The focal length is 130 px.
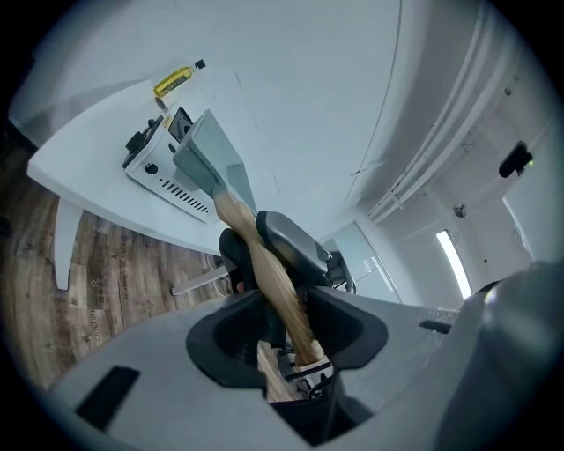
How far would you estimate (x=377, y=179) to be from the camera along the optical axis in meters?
1.996

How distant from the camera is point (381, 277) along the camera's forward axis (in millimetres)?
2185

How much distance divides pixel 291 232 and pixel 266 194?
44.65 inches

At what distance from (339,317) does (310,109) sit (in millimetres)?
980

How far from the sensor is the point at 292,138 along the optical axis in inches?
31.78

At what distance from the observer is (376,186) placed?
2.228 metres

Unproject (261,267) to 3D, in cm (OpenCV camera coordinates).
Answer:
(-1.7, 3.4, 10.3)

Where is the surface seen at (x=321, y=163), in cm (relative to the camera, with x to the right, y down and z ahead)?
(35.6, -56.5, 113.4)

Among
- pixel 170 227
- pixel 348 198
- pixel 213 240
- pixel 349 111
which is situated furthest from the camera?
pixel 348 198

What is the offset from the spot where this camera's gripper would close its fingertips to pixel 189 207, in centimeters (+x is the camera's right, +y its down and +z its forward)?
(-22.3, -9.3, 16.0)

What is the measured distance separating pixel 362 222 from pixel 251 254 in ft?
9.855

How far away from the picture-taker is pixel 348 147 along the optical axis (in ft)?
3.549

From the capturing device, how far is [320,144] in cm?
93.6

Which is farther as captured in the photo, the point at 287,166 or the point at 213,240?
the point at 287,166

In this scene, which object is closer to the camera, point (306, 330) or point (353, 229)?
point (306, 330)

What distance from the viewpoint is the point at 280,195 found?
1302 mm

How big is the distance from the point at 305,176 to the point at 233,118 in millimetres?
815

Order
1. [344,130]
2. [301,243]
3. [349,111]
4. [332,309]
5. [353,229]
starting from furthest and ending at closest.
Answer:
[353,229]
[344,130]
[349,111]
[301,243]
[332,309]

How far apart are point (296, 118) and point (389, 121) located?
1.093 meters

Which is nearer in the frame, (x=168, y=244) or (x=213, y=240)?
(x=213, y=240)

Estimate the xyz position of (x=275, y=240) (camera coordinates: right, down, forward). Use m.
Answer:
(-0.005, 0.010, 0.087)

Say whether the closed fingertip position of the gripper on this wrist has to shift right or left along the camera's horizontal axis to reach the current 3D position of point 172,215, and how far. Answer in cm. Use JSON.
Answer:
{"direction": "left", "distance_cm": 24.1}

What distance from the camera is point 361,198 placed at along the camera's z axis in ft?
8.126

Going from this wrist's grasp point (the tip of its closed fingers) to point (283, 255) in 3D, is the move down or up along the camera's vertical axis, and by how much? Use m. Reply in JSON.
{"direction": "up", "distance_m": 0.032}

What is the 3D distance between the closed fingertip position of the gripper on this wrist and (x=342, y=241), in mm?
2769

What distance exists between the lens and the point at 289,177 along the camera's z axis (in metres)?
1.129

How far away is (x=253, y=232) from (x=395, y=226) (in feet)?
10.744
